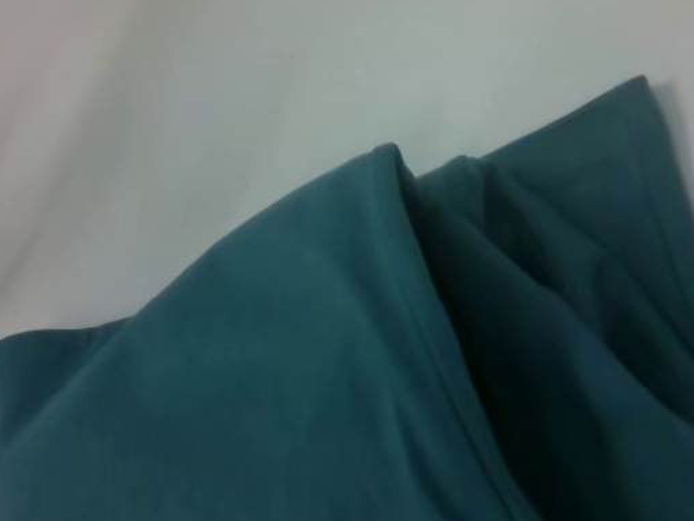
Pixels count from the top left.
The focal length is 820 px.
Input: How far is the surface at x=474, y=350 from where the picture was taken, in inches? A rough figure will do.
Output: Maybe 10 in.
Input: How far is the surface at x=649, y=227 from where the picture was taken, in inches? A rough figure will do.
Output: Maybe 10 in.
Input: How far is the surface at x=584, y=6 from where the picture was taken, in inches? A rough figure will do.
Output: Maybe 12 in.
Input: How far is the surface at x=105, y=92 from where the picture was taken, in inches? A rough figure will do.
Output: Maybe 19 in.
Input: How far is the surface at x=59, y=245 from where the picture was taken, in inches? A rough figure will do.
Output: Maybe 17 in.
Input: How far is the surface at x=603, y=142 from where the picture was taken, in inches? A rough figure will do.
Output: Maybe 10 in.
